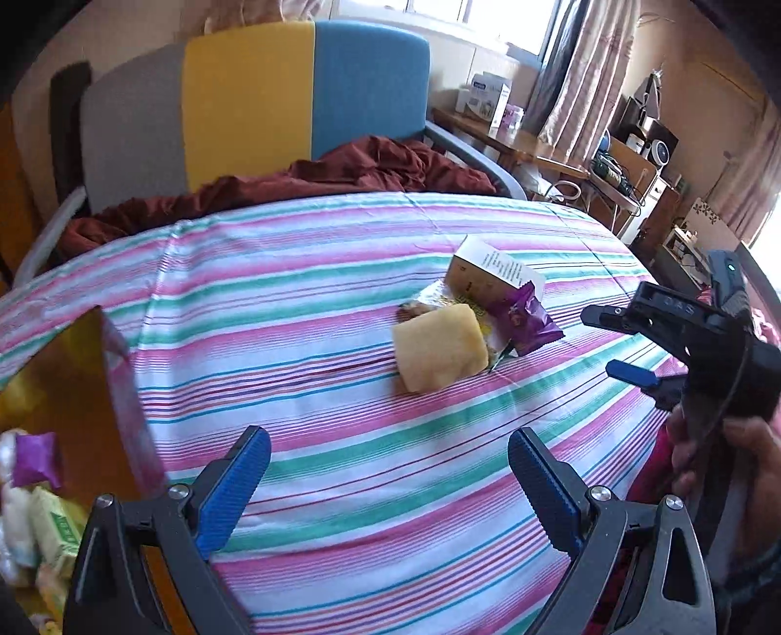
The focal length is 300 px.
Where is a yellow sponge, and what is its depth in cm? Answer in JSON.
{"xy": [440, 347], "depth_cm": 21.6}
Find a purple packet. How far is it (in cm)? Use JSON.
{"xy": [522, 316], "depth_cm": 24.0}
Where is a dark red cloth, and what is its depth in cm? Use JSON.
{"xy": [370, 164], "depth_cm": 50.7}
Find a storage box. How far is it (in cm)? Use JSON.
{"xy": [494, 100], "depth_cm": 85.1}
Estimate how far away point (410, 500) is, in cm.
18.0
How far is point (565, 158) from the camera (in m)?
0.97
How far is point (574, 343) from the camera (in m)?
0.30
